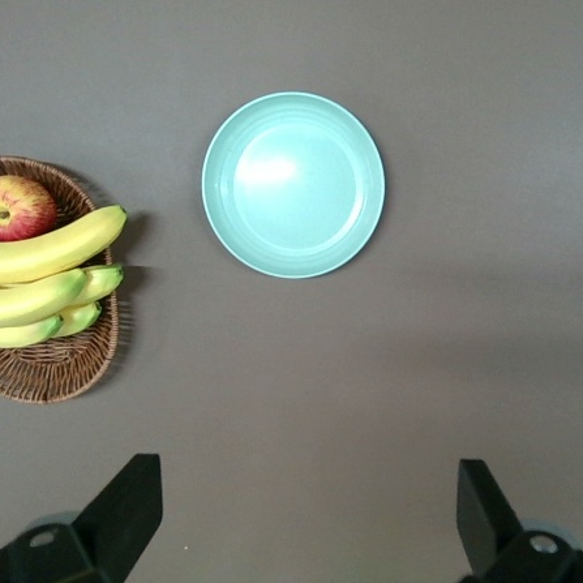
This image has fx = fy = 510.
What horizontal-and-vertical displacement aligns the gripper with the plate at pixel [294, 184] in inches? Use signs: + is left and up. (1.7, 6.0)
I'd like the distance from the camera to the plate. Give it in inches. 22.3
